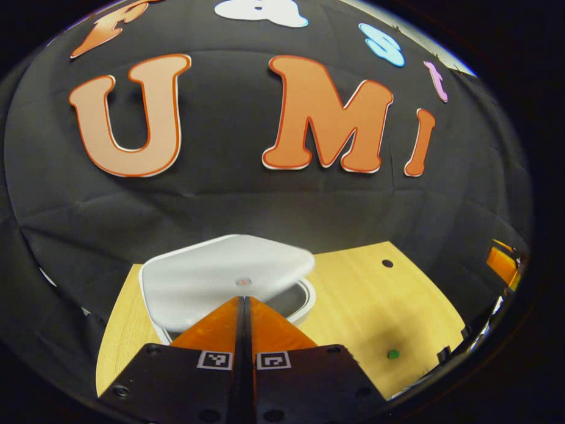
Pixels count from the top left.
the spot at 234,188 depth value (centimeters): 46.6
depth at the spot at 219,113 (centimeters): 34.1
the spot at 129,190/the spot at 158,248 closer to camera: spot at 129,190
